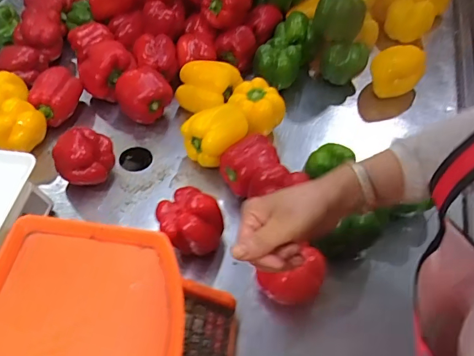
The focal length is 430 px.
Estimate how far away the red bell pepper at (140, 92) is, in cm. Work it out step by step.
Edge pixels: (115, 95), (173, 95)
True span: about 10.7 cm
Span in the image = 173 - 115 = 58 px
Distance = focal length * true span / span in the image = 430 * 10.7 / 58 = 79.3 cm
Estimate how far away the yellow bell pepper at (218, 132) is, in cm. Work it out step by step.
Edge pixels: (235, 105), (189, 158)
True span: about 11.8 cm
Span in the image = sqrt((235 - 189)^2 + (158 - 105)^2) = 70 px
Distance = focal length * true span / span in the image = 430 * 11.8 / 70 = 72.5 cm
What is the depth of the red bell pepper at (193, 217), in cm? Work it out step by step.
Edge pixels: (190, 186), (190, 255)
True span: about 9.9 cm
Span in the image = 255 - 186 = 69 px
Distance = focal length * true span / span in the image = 430 * 9.9 / 69 = 61.7 cm
